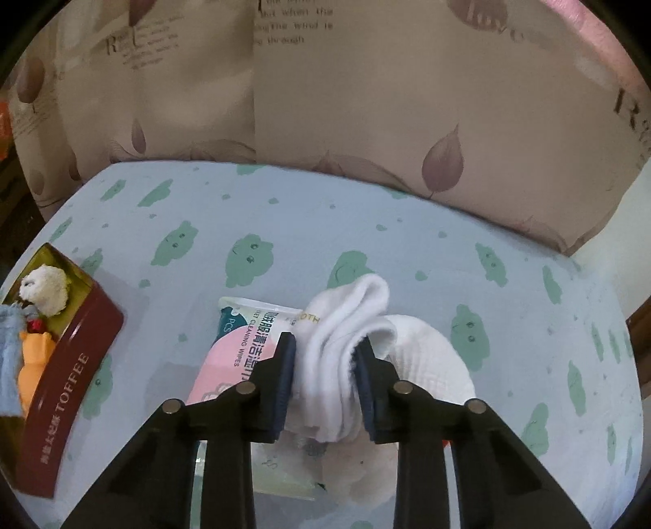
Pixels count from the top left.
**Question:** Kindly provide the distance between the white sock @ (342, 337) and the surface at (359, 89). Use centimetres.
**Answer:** 25.9 centimeters

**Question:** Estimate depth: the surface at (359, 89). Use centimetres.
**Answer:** 21.8 centimeters

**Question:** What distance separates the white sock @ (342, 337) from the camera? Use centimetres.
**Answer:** 10.5 centimeters

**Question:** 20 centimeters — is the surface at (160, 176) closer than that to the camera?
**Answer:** no

